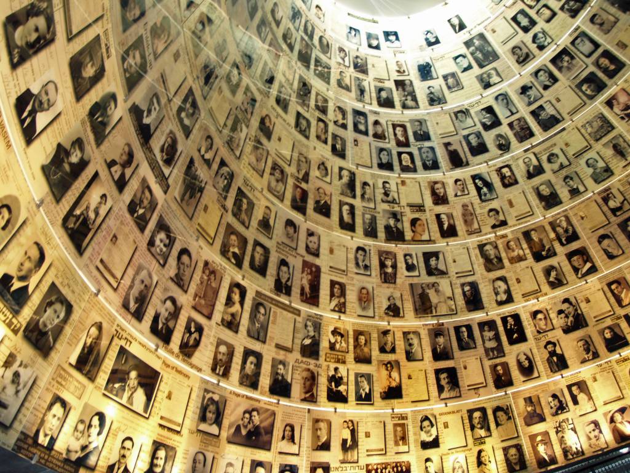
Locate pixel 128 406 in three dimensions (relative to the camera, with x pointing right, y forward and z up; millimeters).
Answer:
(-2940, 7949, -2687)

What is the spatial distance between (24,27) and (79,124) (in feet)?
5.29

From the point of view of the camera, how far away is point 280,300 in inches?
489

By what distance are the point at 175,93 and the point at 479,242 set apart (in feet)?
32.3

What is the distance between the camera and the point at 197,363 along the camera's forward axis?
9758mm

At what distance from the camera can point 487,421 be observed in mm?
12391

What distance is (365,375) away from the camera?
12.8 meters

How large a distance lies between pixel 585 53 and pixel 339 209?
31.0 feet

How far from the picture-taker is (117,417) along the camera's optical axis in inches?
302

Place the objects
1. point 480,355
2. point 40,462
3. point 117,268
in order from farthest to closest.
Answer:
point 480,355, point 117,268, point 40,462

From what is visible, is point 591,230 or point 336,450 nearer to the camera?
point 336,450

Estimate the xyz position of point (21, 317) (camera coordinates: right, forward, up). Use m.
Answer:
(-3.52, 6.04, -0.97)

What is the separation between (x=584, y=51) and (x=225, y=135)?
473 inches

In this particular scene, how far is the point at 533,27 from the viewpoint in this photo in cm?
1738

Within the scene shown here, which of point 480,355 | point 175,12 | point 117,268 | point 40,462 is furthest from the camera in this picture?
point 480,355

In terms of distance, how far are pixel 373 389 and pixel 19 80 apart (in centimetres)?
1007

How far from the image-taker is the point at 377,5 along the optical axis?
19641 mm

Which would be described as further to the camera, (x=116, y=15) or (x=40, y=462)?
(x=116, y=15)

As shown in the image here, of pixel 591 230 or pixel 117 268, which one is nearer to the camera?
pixel 117 268

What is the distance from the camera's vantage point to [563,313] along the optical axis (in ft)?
44.0

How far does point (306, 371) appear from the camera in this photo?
12.0m

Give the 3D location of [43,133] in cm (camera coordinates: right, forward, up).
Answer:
(-351, 650, 133)

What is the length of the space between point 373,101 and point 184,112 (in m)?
9.23
